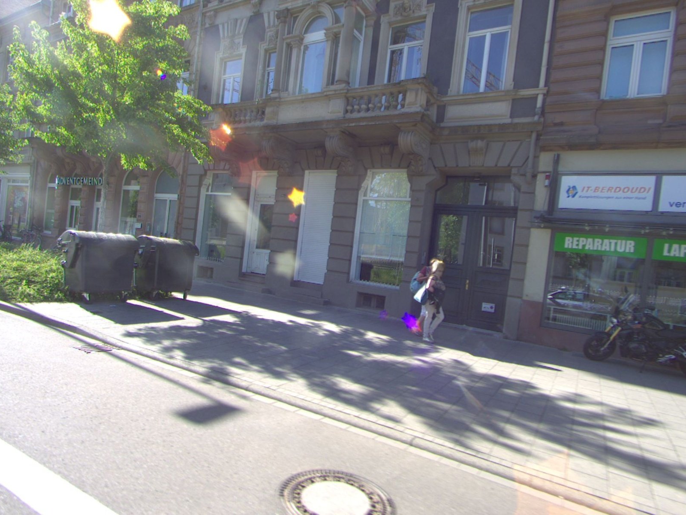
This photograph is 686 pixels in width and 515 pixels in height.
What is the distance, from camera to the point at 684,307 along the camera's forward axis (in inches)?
338

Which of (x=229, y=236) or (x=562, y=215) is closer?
(x=562, y=215)

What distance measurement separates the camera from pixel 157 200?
17170 millimetres

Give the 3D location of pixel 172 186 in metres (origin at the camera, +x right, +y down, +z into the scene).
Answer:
(-6.80, -2.71, 16.75)

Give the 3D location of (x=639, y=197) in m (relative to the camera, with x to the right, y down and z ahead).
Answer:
(5.97, -1.16, 8.66)

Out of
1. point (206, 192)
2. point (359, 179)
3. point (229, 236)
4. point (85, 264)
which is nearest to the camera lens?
point (85, 264)

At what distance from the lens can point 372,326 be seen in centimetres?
954

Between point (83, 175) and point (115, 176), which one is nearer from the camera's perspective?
point (115, 176)

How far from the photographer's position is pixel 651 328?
7.66 metres

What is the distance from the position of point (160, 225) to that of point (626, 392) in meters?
16.1

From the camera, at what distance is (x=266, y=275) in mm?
13689

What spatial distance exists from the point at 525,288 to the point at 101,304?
9.20 meters

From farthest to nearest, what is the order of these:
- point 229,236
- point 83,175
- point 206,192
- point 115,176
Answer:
point 83,175
point 115,176
point 206,192
point 229,236

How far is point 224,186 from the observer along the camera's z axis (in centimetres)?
1697

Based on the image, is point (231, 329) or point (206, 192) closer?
point (231, 329)

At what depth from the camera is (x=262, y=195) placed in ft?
47.0

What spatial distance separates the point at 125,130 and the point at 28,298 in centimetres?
425

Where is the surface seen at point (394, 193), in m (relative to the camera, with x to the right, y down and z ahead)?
(1.44, -1.72, 11.90)

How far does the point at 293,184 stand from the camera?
1321cm

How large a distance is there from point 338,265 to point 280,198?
118 inches

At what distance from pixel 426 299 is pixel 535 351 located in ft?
8.35

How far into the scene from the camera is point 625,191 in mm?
8780

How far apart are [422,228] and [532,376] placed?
5.12m
